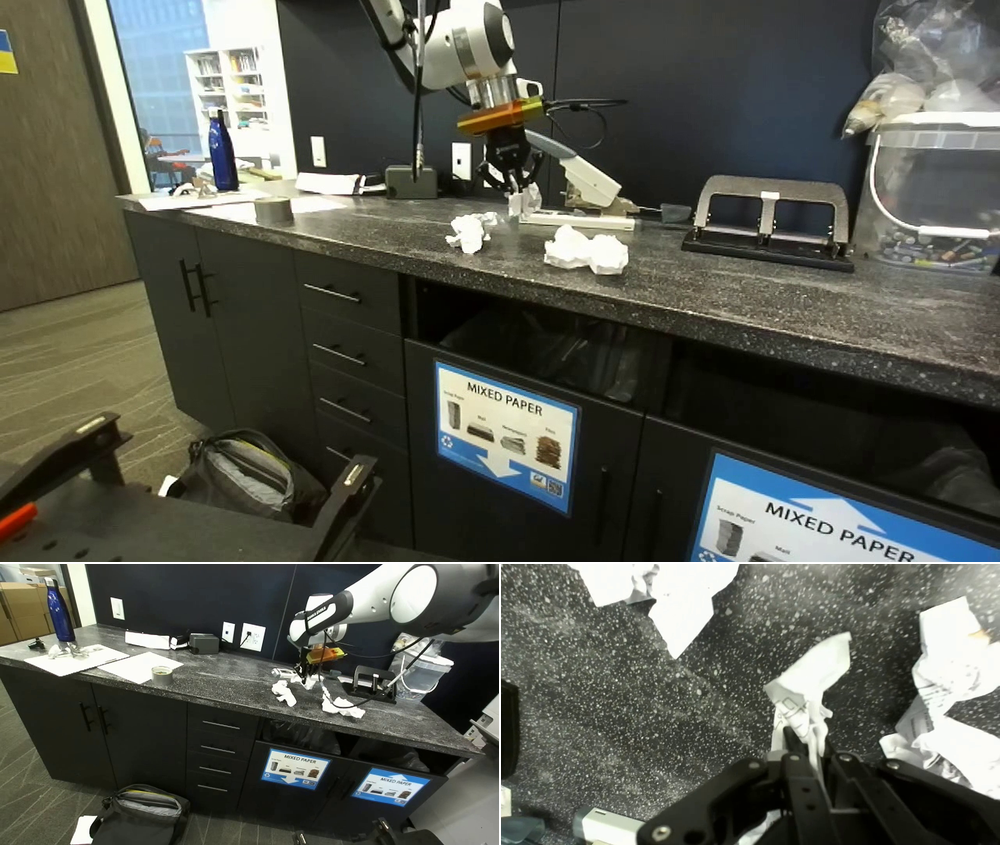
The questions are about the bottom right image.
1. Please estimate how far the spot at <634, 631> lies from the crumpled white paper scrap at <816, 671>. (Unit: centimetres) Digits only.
17.7
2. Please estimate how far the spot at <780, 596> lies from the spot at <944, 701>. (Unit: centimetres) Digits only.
12.9
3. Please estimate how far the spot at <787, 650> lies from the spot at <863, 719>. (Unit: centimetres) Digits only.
8.3
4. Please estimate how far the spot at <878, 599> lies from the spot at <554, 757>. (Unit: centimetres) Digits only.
38.0
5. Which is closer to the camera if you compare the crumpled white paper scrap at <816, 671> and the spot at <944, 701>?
crumpled white paper scrap at <816, 671>
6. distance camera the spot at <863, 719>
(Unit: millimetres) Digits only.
232
